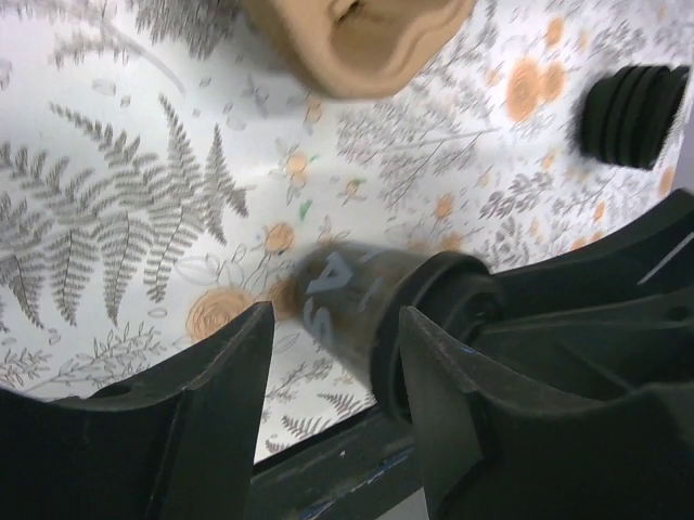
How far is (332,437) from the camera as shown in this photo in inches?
13.04

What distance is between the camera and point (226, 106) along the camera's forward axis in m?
0.212

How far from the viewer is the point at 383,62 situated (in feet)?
0.603

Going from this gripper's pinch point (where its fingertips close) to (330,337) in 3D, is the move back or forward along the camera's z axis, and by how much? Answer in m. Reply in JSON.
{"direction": "forward", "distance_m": 0.069}

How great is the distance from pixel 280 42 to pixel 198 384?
0.138 metres

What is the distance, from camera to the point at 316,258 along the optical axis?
26.5 centimetres

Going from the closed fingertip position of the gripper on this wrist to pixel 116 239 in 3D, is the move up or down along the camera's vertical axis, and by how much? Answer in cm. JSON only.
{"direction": "up", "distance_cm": 2.9}

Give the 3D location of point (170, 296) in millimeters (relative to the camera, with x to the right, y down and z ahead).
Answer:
(-88, 17, 223)

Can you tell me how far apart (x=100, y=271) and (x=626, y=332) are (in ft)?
0.791

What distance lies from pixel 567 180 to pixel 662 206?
217 millimetres

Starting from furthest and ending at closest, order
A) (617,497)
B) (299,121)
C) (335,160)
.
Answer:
(335,160) > (299,121) > (617,497)

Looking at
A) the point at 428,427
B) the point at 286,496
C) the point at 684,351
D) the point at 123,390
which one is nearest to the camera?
the point at 123,390

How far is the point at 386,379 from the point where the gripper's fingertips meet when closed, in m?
0.052

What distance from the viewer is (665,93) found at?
0.347 m

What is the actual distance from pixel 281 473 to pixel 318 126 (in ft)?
0.802

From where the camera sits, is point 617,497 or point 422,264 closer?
point 617,497

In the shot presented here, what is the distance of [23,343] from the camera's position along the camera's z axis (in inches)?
7.48

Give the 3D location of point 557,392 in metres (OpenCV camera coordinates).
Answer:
(0.039, 0.023, 0.075)

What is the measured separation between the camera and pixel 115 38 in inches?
6.99

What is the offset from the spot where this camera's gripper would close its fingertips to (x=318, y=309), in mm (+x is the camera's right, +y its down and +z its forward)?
(-10, 6, 81)

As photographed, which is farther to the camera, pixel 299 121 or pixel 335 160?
pixel 335 160

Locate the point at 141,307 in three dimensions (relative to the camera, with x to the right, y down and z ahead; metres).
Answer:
(-0.100, 0.022, 0.215)

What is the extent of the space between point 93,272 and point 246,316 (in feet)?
0.372

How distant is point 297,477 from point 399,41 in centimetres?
29.9

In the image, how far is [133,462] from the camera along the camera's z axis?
5.3 cm

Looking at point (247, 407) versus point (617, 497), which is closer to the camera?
point (617, 497)

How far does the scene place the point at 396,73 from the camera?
185 millimetres
